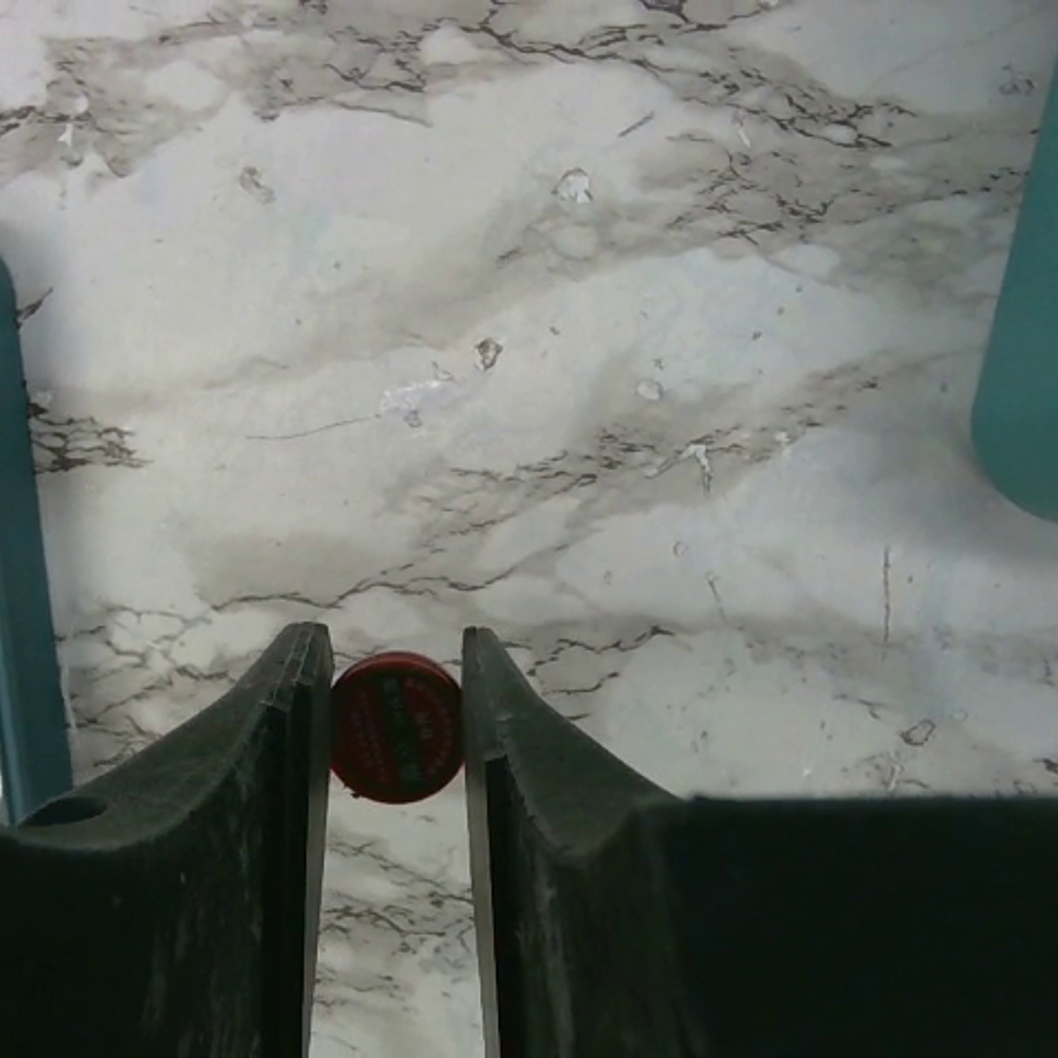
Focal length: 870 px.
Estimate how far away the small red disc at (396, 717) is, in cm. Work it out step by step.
Actual size ≈ 2.6 cm
Edges: (394, 653), (399, 802)
Apparent size = sqrt((399 - 394)^2 + (802 - 653)^2) = 149 px
Depth = focal length * actual size / apparent size = 870 * 2.6 / 149 = 15.2 cm
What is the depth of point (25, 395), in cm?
25.3
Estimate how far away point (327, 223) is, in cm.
22.9
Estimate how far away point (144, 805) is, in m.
0.074
